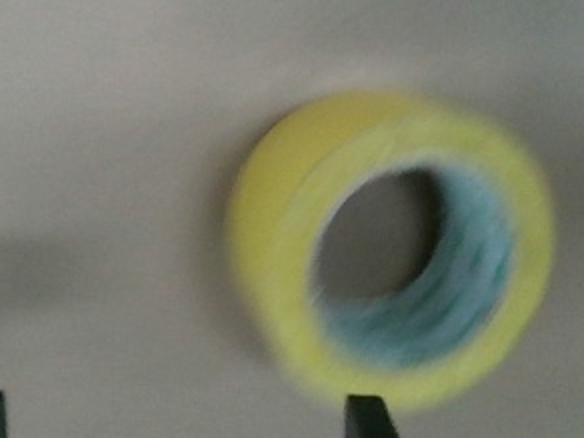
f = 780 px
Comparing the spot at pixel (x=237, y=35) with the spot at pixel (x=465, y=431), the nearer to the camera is the spot at pixel (x=237, y=35).
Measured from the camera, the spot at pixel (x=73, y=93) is 26.2 cm away.
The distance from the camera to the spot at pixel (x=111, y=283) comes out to 29.0 cm.
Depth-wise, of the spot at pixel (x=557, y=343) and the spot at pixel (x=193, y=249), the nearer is the spot at pixel (x=193, y=249).
